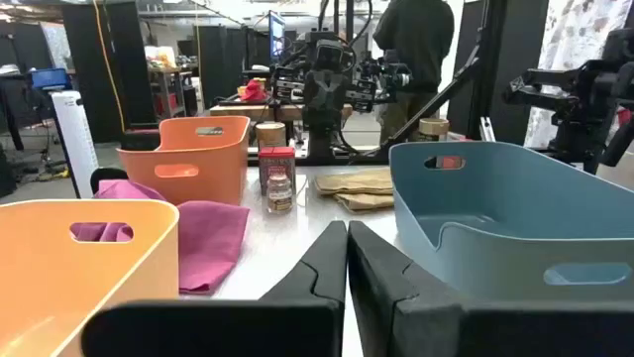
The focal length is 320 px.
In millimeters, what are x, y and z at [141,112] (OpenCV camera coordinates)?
(-2048, -791, 3671)

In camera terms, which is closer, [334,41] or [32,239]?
[32,239]

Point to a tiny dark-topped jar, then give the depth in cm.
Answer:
[279, 199], 52.3 cm

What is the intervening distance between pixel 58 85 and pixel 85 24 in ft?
2.601

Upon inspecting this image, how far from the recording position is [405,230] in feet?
1.271

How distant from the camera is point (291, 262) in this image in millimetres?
404

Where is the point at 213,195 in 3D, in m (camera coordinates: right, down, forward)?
(-0.163, 0.022, 0.494)

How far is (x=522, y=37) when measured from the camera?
2827 mm

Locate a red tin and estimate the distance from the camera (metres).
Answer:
(275,164), 0.514 metres

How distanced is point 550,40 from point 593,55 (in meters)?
0.525

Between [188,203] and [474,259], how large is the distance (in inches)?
13.20

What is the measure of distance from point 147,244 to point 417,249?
269 millimetres

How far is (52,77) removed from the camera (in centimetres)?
355.8

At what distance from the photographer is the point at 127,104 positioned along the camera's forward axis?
3633 mm

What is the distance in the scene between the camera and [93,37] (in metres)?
3.415

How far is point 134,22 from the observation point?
3.432 meters

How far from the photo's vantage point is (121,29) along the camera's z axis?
343.4cm

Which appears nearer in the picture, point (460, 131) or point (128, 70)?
point (460, 131)

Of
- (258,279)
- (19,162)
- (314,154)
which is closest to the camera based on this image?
(258,279)
